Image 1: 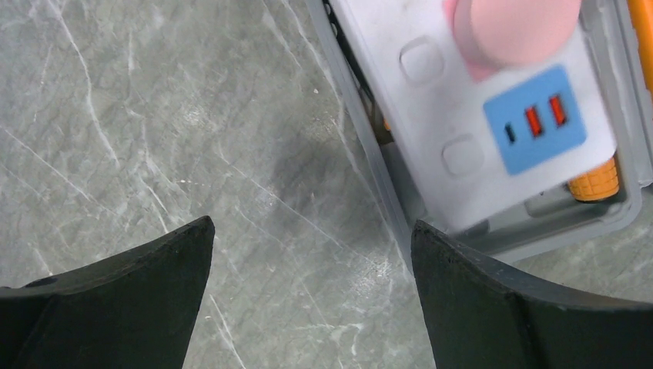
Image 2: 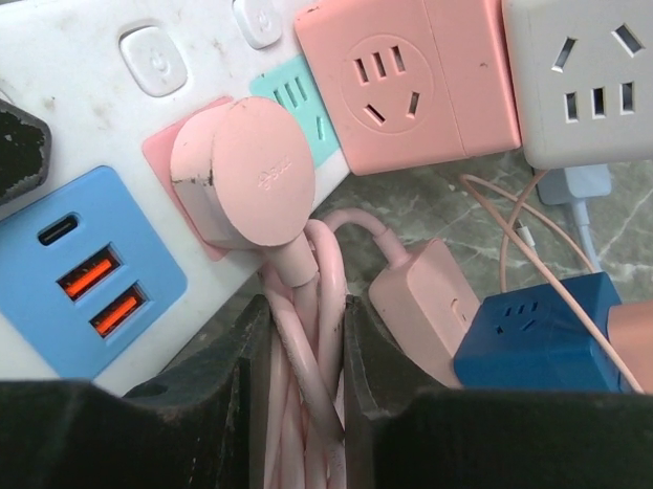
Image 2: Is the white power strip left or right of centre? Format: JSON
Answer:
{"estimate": "left"}
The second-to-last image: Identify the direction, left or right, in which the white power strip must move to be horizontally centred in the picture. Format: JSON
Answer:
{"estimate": "left"}
